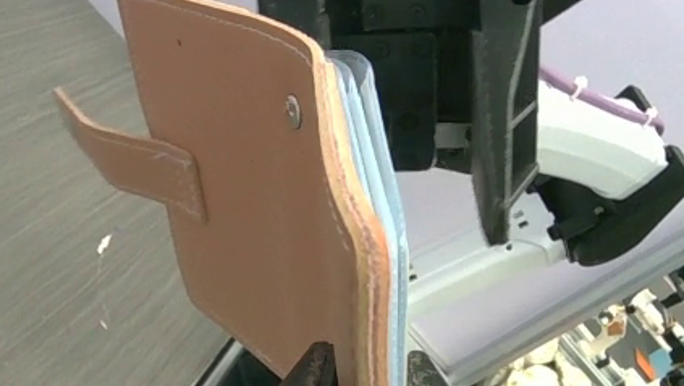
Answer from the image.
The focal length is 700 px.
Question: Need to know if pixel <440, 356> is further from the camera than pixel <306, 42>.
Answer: yes

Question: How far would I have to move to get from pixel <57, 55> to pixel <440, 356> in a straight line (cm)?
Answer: roughly 62.5 centimetres

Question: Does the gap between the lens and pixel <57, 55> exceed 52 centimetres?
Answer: yes

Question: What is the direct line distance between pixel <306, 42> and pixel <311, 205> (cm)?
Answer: Straight line: 3.0 centimetres.

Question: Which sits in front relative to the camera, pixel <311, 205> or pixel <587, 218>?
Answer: Pixel <311, 205>, it seems.

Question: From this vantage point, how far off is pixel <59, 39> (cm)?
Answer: Roughly 80.9 centimetres from the viewpoint.

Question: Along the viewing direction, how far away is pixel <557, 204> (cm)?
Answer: Approximately 55.6 centimetres.

